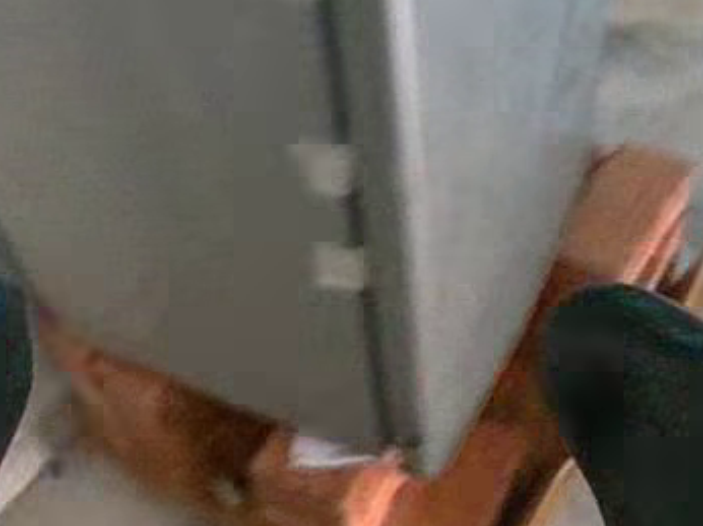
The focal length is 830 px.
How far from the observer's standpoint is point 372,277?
53.6 centimetres

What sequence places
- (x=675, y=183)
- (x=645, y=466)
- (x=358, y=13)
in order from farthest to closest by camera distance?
(x=675, y=183) → (x=358, y=13) → (x=645, y=466)

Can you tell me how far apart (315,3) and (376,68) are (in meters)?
0.04

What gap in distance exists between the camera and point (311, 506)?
746 millimetres

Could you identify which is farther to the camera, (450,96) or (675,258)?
(675,258)

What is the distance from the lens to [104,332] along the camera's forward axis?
81.3 centimetres

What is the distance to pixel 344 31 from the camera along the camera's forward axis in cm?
41.2

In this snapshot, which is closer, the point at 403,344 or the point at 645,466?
the point at 645,466

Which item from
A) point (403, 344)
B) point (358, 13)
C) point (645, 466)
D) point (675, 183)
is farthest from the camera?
point (675, 183)

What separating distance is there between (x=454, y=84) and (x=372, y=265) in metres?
0.12

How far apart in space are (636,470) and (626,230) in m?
0.87

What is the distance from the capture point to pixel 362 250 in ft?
1.71

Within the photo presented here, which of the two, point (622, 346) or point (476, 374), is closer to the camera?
point (622, 346)

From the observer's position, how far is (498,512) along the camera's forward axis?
0.84 meters

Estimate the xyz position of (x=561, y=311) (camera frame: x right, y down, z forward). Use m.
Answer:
(0.025, 0.006, 0.106)

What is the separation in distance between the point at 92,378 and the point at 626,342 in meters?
0.85

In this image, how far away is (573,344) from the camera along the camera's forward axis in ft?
0.33

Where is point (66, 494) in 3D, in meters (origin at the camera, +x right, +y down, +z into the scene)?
(-0.342, 0.279, 0.955)

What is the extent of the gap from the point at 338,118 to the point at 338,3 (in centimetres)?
6.8

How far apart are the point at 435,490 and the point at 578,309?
2.560 feet

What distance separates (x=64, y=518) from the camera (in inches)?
36.73

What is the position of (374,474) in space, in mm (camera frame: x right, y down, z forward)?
(20, 193, 761)

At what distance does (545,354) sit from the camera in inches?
4.23
